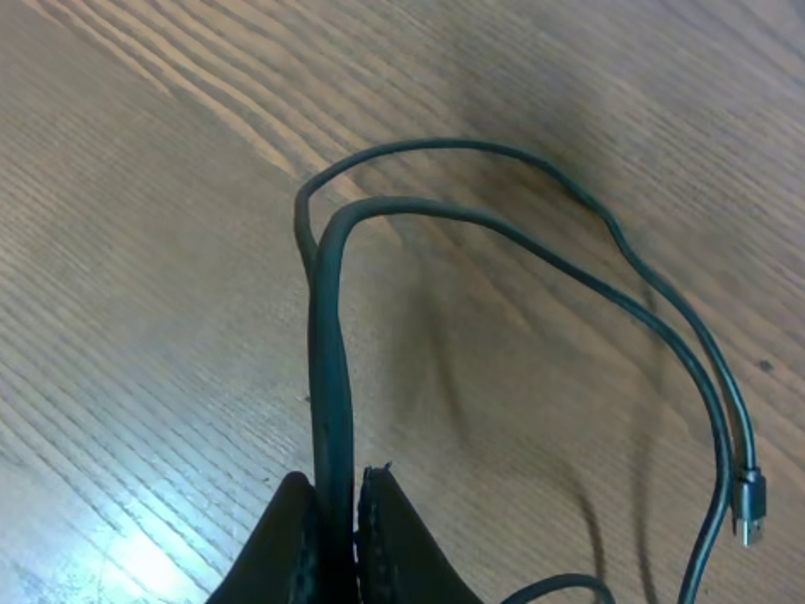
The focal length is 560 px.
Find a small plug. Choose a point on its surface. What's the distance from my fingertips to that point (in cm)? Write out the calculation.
Where the fingertips would meet: pixel (328, 503), depth ~ 9.5 cm
Small plug: pixel (751, 488), depth ~ 25.4 cm
Forward = object depth - fingertip depth = 25.4 - 9.5 = 15.9 cm
Right of the fingertips ~ 19.4 cm
Down from the fingertips ~ 5.1 cm
Distance = sqrt(forward**2 + right**2 + down**2) = sqrt(15.9**2 + 19.4**2 + 5.1**2) = 25.6 cm
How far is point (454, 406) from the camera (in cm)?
25.6
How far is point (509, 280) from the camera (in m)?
0.27
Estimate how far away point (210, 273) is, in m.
0.26
